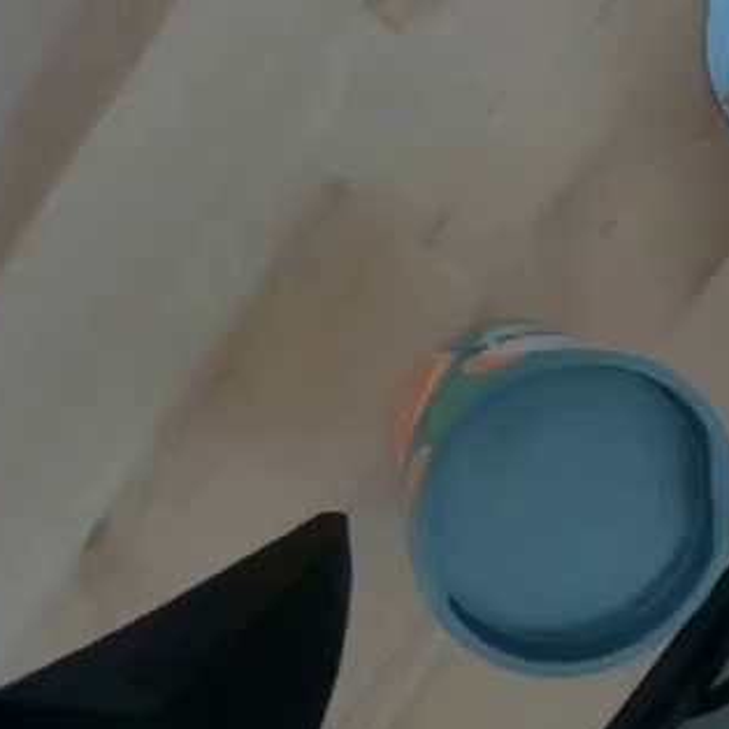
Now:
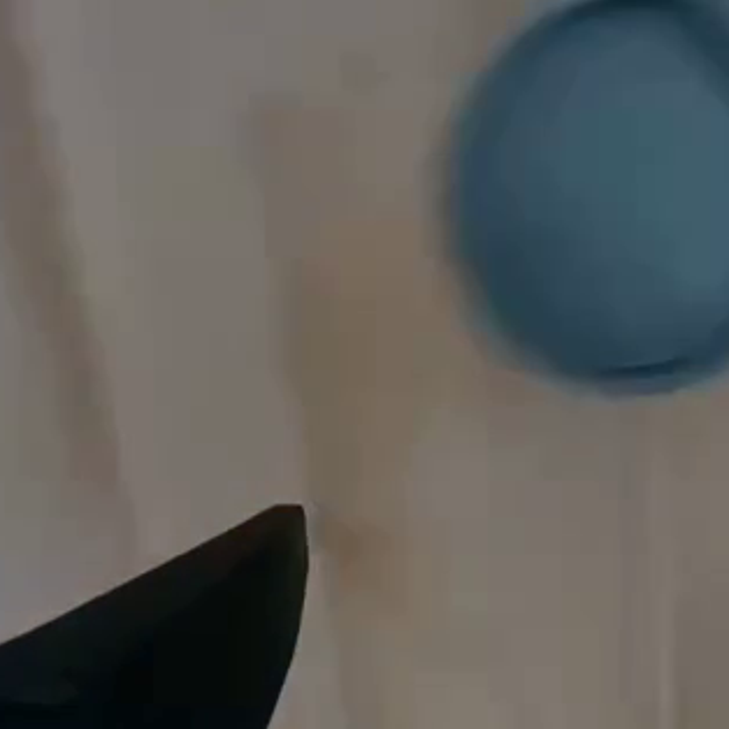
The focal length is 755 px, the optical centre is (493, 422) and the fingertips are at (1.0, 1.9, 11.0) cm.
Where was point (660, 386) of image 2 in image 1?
[462, 632]
